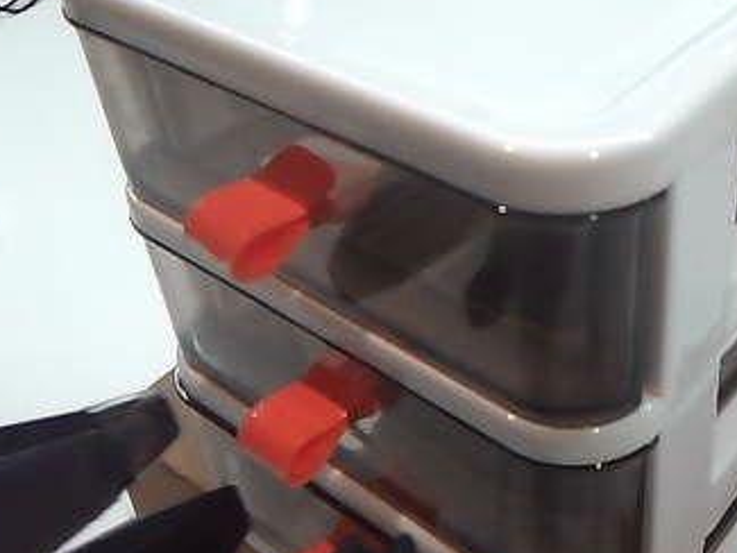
The scene depth at point x=66, y=69 is 73 cm.
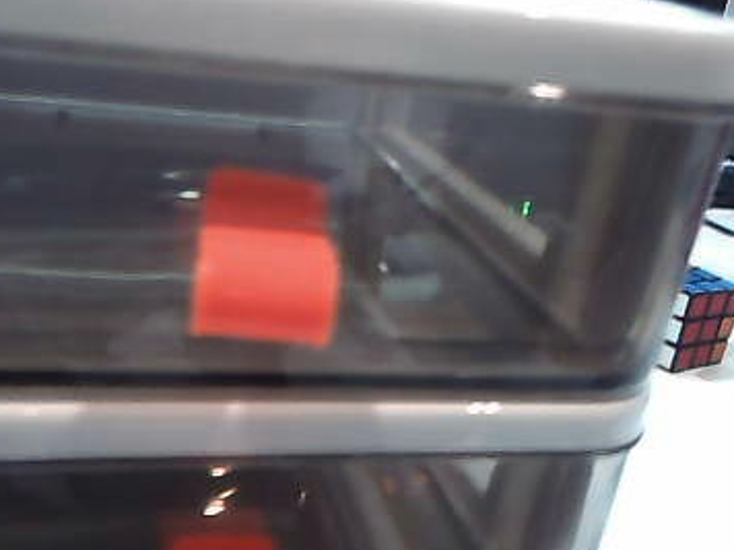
The scene depth at point x=178, y=180 is 12 cm.
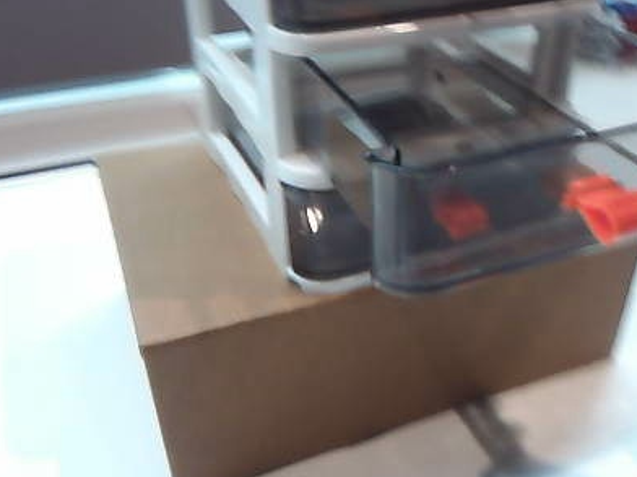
The scene depth at point x=348, y=471 is 34 cm.
